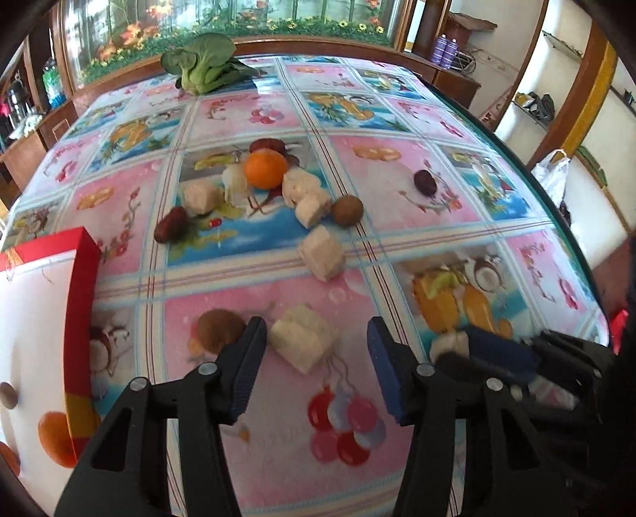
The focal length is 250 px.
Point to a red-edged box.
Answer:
(82, 302)

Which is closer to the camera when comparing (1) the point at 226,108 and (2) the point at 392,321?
(2) the point at 392,321

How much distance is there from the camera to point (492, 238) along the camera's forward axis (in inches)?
7.26

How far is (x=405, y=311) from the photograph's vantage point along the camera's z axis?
0.456 ft

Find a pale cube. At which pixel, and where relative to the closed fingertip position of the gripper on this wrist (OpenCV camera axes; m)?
(304, 338), offset (-0.004, -0.002, -0.029)

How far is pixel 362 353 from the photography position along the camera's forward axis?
0.12m

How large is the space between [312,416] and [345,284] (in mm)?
77

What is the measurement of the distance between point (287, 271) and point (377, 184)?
0.11 m

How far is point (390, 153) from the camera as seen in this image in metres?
0.23

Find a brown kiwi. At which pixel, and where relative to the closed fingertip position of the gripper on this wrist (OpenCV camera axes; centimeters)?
[347, 210], offset (2.0, -6.8, 2.2)

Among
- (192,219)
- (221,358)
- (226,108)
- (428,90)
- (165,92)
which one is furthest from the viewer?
(428,90)

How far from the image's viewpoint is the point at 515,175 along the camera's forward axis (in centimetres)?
27.5

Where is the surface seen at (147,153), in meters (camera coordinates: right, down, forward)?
(-0.175, -0.113, 0.193)

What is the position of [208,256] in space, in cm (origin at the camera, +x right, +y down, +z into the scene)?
(-6.7, -0.4, 14.3)

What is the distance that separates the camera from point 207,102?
0.858 ft

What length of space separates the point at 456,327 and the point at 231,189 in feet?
0.62

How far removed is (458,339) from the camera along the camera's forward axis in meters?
0.11

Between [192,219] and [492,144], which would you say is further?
[492,144]

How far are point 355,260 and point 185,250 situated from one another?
11.1 cm

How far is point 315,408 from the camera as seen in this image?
0.11 m
